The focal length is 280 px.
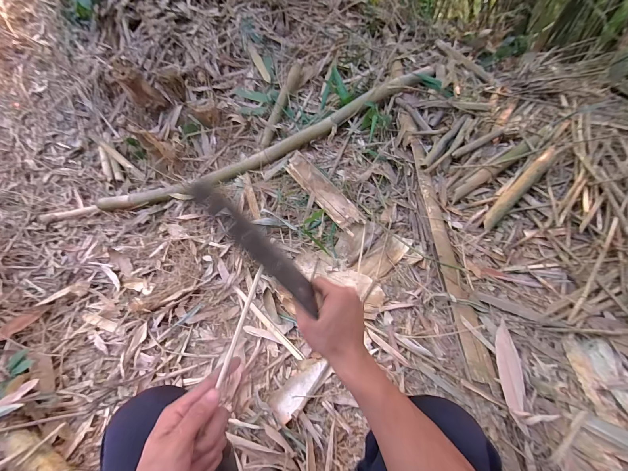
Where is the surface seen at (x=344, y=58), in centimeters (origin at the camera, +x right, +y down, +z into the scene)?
(17.3, -100.8, 158.9)

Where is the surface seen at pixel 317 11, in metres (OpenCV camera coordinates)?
(0.025, -1.508, 1.877)

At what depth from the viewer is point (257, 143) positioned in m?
1.371

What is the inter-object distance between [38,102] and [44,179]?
2.925 ft

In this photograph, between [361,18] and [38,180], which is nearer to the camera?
[38,180]

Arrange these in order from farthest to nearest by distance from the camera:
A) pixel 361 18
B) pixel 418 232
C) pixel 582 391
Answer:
pixel 361 18
pixel 418 232
pixel 582 391

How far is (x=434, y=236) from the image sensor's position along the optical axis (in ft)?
3.043

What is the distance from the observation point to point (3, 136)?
1764 mm

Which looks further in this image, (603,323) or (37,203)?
(37,203)

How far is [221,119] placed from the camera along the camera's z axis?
4.754 feet

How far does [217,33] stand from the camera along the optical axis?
1595 mm

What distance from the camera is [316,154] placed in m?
1.350

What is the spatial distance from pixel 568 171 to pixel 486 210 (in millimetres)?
365

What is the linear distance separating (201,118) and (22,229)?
1019mm

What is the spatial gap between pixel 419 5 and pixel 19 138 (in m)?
2.590

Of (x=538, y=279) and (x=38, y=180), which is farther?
(x=38, y=180)

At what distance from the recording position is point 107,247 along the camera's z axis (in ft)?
4.062

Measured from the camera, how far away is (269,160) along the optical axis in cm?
132.7

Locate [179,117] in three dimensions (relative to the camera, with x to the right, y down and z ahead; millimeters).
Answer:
(-690, -607, 1435)

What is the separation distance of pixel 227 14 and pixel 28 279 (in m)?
1.696

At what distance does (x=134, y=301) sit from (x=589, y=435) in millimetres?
1321

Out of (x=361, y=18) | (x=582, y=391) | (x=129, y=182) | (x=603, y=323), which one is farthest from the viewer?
(x=361, y=18)

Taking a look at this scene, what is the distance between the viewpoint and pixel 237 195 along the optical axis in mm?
1231
